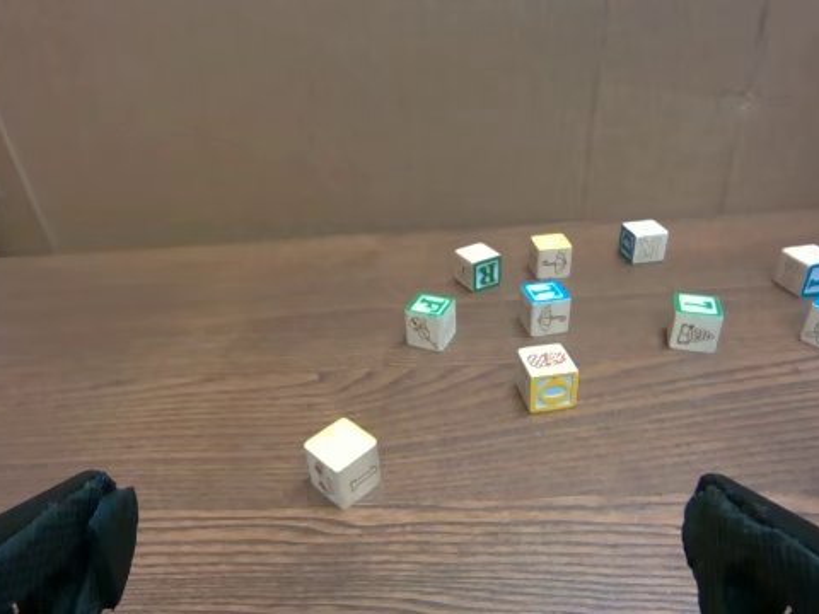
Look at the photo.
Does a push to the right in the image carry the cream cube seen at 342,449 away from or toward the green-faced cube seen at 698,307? Toward.
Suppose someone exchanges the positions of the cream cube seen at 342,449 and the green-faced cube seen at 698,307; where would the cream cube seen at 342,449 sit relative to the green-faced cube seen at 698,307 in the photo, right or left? Right.
